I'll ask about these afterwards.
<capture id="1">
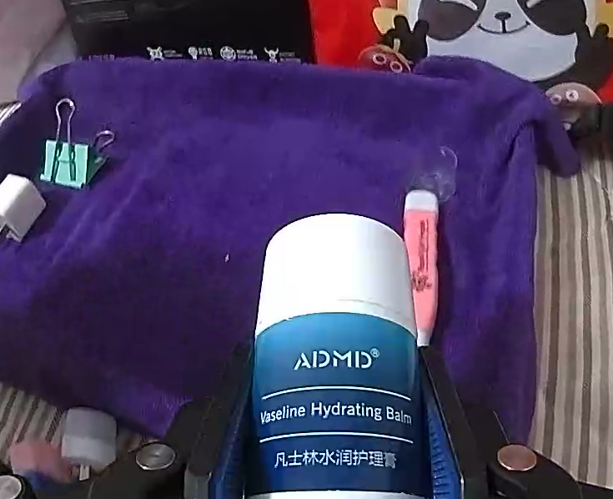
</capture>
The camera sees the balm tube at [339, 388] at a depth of 8.9 centimeters.
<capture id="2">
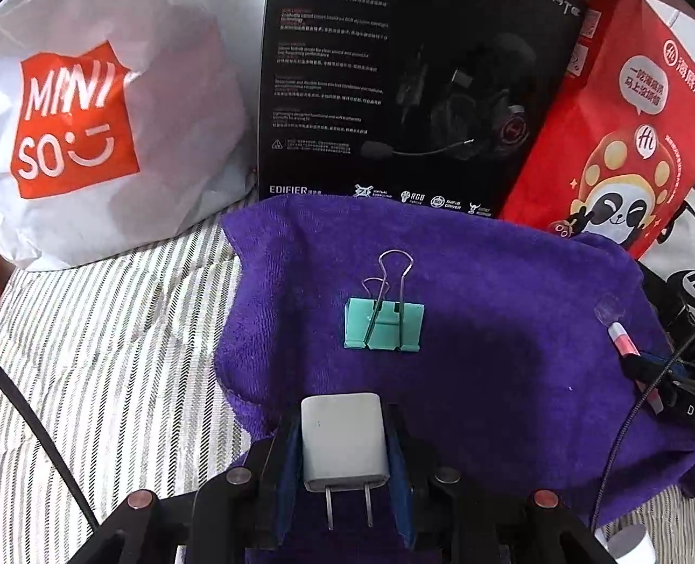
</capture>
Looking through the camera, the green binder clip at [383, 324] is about 17.1 centimeters away.
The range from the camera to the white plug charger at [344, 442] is 9.3 centimeters.
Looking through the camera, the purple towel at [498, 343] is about 19.2 centimeters away.
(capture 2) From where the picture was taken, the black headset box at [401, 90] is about 19.0 centimeters away.
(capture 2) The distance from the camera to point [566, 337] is 20.7 centimeters.
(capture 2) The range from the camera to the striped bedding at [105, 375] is 14.4 centimeters.
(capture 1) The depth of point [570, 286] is 21.6 centimeters.
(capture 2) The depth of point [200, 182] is 20.2 centimeters.
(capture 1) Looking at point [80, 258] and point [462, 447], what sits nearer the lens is point [462, 447].
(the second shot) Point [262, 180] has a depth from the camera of 23.3 centimeters.
